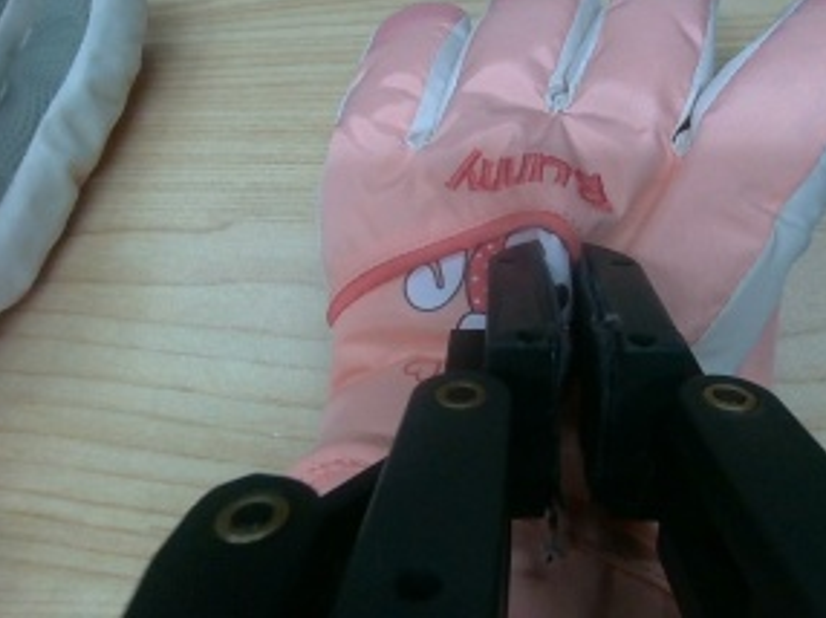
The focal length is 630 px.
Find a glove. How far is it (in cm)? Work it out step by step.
Position in the image: (544, 125)
Edges: (323, 208), (794, 258)
Span in pixels = sqrt((794 - 323)^2 + (258 - 208)^2) = 474 px
Actual span: about 9.5 cm
Depth = focal length * actual span / span in pixels = 630 * 9.5 / 474 = 12.6 cm
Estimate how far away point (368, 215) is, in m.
0.131
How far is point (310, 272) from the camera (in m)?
0.156
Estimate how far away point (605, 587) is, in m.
0.089
